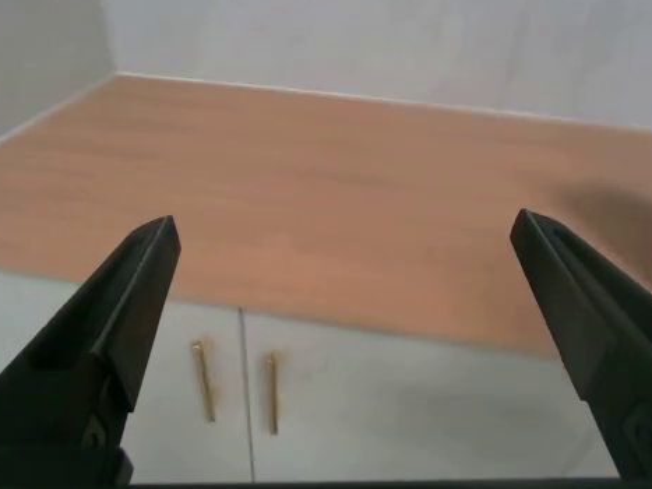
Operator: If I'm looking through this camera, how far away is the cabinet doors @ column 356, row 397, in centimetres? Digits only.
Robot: 53.7
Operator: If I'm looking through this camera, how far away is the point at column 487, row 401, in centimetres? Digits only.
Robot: 50.5
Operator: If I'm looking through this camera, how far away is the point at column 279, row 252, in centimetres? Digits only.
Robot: 49.2
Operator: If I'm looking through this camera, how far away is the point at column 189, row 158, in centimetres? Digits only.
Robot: 65.6
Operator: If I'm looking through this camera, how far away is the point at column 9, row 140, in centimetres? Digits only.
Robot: 67.0
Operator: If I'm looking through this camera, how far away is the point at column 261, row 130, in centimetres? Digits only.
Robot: 76.4
